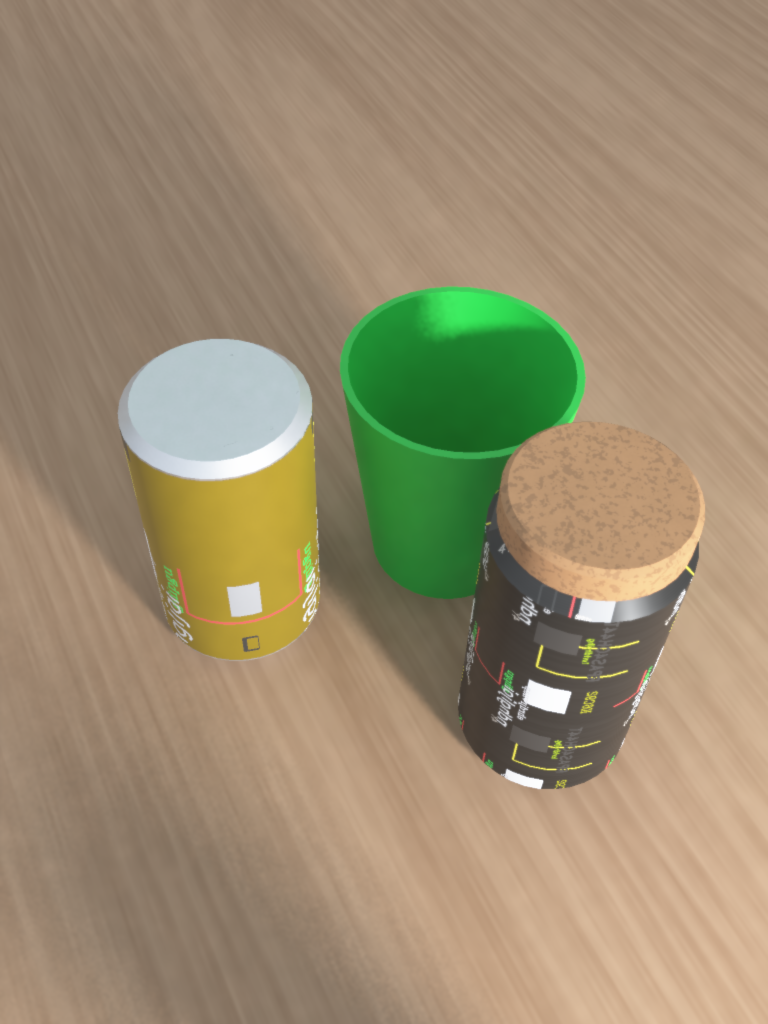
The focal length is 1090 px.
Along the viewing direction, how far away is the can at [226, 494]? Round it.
From the lens, the can at [226, 494] is about 14 in away.

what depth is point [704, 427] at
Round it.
From where the picture was taken, point [704, 427] is about 21 in away.

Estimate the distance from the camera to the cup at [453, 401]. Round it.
Seen from the camera, the cup at [453, 401] lies at a depth of 18 in.

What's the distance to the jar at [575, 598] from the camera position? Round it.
From the viewpoint of this photo, the jar at [575, 598] is 13 in away.

